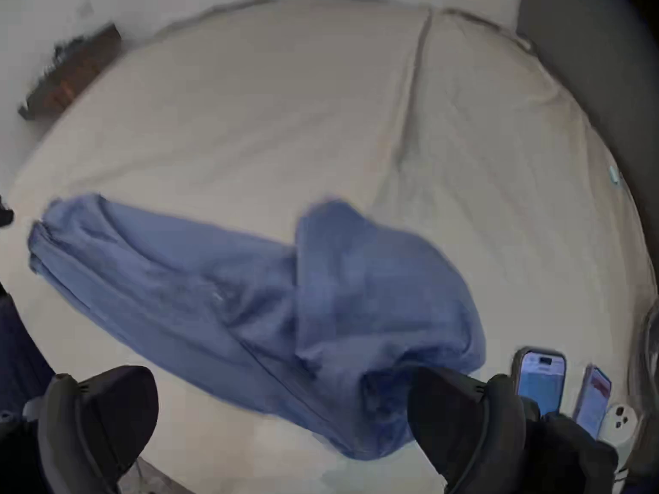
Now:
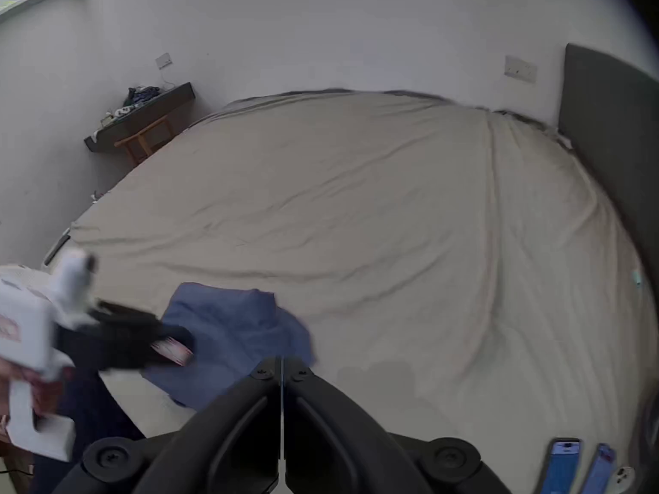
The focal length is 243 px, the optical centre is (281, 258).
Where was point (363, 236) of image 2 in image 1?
[246, 106]
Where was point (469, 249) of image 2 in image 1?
[375, 102]
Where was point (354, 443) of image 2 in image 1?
on the gripper
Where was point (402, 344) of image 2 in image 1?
[274, 200]
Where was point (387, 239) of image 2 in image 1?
[273, 103]
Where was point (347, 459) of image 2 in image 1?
on the gripper
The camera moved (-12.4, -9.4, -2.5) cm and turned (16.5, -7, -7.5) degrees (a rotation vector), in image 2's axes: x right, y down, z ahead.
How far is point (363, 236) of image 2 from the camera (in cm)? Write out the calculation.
Same point in image 1: (246, 106)
Lens distortion: too large to triangulate
Estimated depth ≈ 39.6 cm
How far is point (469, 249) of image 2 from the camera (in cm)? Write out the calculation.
Same point in image 1: (375, 102)
Lens distortion: too large to triangulate
Estimated depth ≈ 32.2 cm
